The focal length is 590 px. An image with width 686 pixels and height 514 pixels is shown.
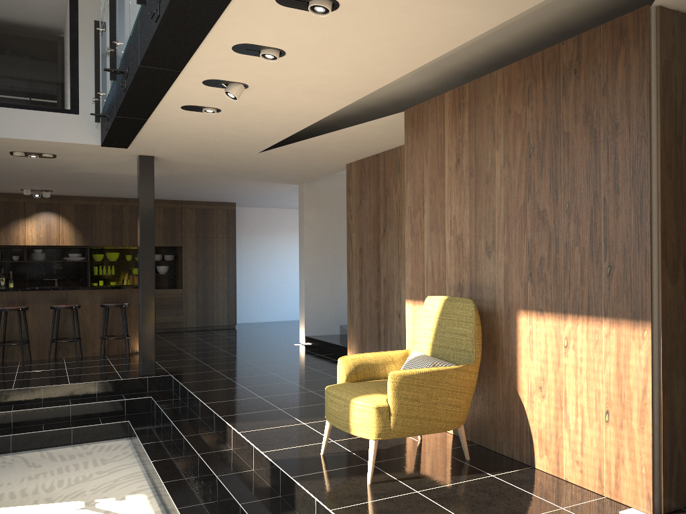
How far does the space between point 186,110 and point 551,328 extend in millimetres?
3520

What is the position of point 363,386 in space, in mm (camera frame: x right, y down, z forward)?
(136, 810, 3963)

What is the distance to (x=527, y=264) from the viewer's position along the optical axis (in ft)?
12.9

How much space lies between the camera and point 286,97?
480cm

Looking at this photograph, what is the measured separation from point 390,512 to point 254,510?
37.3 inches

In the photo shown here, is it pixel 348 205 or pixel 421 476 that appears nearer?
pixel 421 476

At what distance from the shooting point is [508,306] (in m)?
4.08

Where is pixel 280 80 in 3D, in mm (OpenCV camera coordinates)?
(-461, -1358, 4369)

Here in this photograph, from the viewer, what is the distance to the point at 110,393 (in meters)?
6.95

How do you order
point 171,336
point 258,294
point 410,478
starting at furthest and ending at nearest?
point 258,294, point 171,336, point 410,478

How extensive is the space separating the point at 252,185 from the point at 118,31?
5.58 metres

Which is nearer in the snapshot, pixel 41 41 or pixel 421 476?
pixel 421 476

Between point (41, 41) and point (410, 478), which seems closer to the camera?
point (410, 478)

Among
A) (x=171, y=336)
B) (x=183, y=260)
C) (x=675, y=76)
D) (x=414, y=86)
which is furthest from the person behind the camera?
(x=183, y=260)

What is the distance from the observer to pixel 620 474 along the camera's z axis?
3289mm

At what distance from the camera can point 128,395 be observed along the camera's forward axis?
6980mm

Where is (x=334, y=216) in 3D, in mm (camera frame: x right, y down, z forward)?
(-141, -822, 10035)

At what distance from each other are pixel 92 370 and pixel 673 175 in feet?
22.7

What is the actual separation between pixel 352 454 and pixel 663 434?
6.48ft

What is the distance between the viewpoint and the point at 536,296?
3838 millimetres

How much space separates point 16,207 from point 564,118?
1038 centimetres

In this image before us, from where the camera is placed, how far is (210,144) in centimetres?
663

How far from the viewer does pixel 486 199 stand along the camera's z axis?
427 cm
